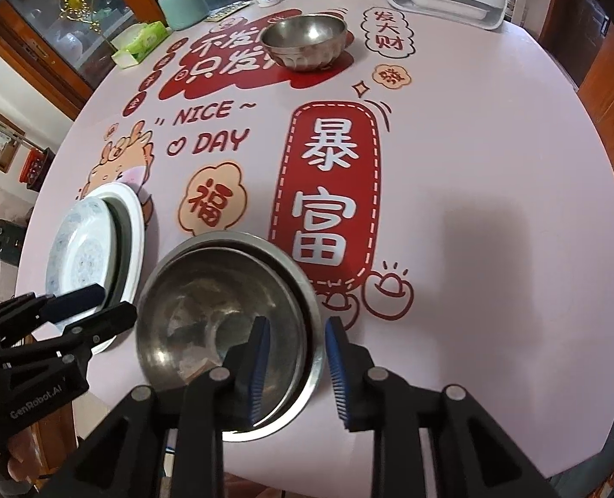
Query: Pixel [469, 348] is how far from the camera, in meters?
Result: Close to 0.176 meters.
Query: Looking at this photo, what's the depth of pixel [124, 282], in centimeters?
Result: Maybe 22.4 centimeters.
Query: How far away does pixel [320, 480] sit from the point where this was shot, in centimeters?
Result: Around 16.1 centimeters.
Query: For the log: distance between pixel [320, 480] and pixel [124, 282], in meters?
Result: Somewhere around 0.273 meters.
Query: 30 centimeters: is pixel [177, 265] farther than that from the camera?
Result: no
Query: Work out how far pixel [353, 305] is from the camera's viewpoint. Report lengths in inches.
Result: That's 8.0 inches.
